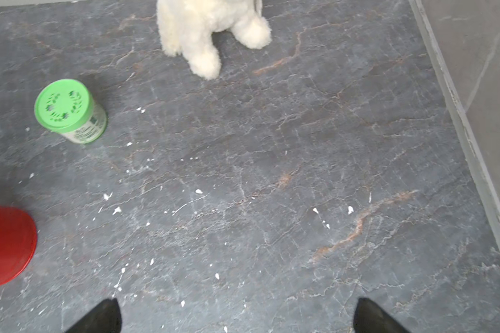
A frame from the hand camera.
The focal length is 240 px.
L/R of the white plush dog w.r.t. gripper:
left
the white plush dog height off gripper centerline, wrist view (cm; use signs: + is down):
-12.7
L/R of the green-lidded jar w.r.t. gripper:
left
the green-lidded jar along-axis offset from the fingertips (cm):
24.2
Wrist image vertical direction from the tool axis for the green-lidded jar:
up
